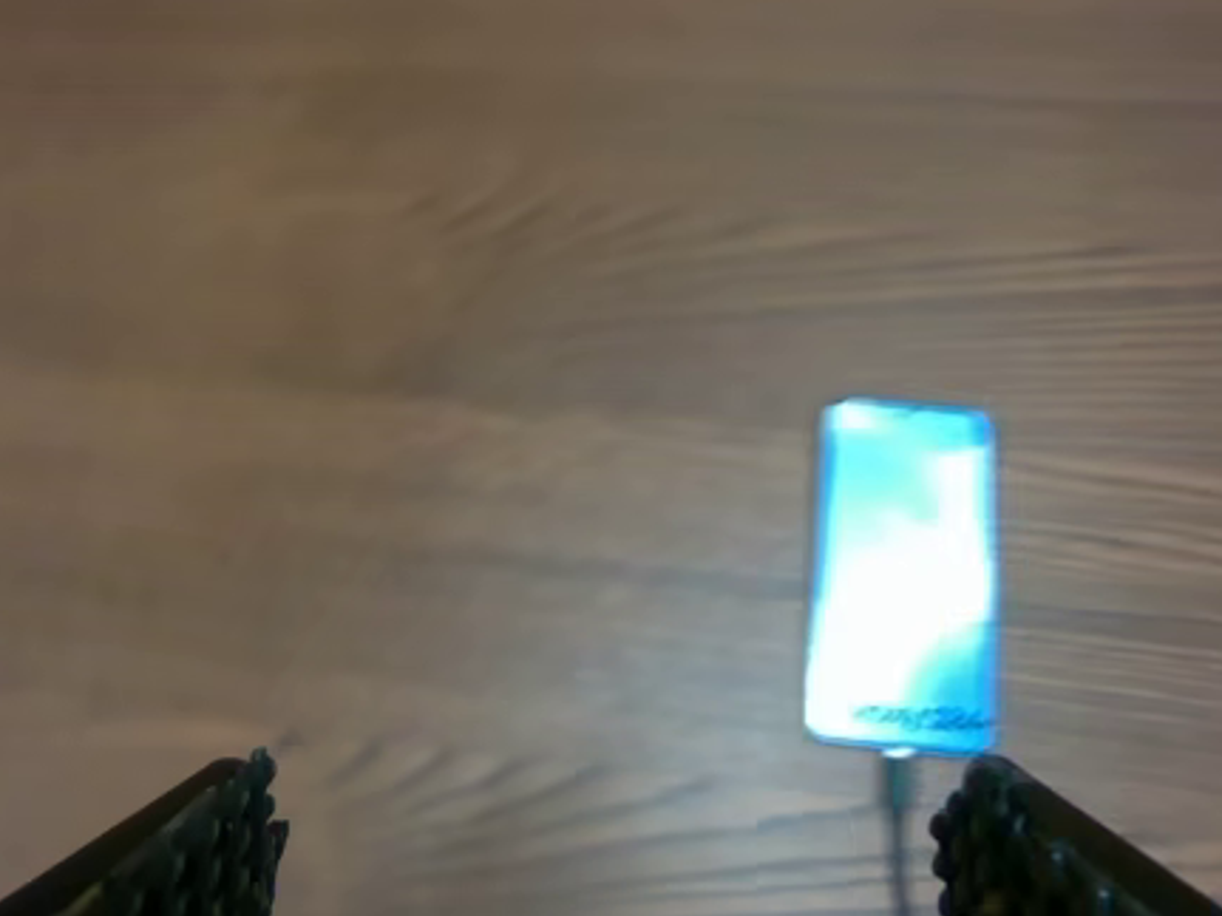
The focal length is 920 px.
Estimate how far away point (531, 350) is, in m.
0.461
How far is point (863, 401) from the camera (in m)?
0.445
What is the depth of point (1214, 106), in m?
0.494
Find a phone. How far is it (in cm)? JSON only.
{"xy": [900, 684], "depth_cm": 39.6}
